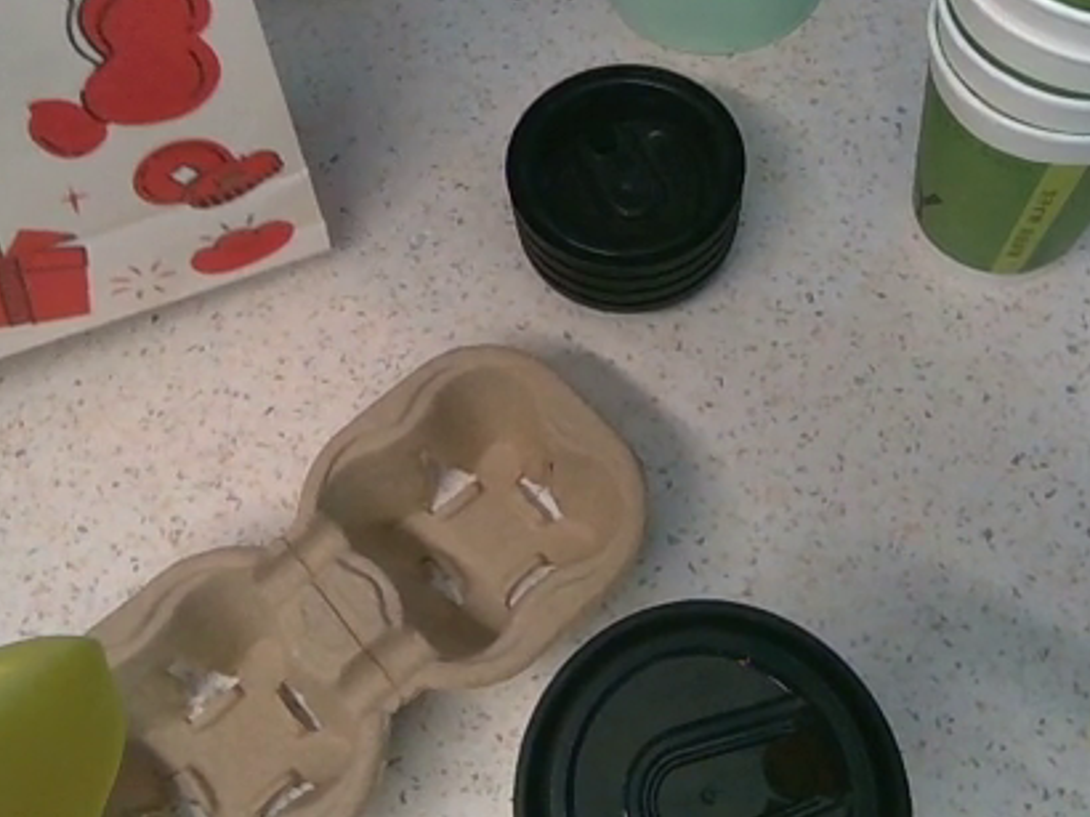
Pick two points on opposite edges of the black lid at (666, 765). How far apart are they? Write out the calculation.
Real size ≈ 8.6 cm
Endpoints: (519, 765), (902, 765)
Size in the image = 902 - 519 = 383 px
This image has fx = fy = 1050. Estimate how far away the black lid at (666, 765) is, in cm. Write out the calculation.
Distance = focal length * real size / size in the image = 1050 * 8.6 / 383 = 23.6 cm
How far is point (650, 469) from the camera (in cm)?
38.9
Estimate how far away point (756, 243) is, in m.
0.433
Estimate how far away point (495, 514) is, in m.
0.383
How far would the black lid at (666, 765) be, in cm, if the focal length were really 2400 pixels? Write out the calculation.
Distance = focal length * real size / size in the image = 2400 * 8.6 / 383 = 53.9 cm
